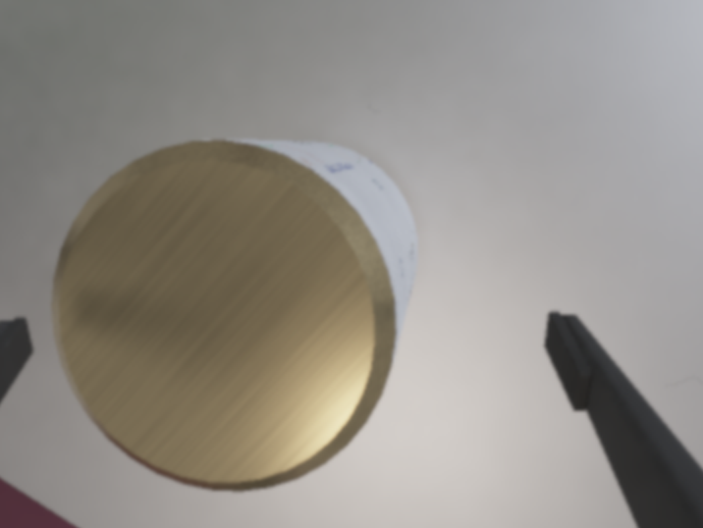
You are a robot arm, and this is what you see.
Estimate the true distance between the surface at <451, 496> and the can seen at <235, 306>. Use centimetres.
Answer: 14.9 centimeters
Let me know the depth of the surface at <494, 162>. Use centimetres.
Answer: 24.0 centimeters
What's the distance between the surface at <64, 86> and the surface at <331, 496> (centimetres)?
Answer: 17.7 centimeters
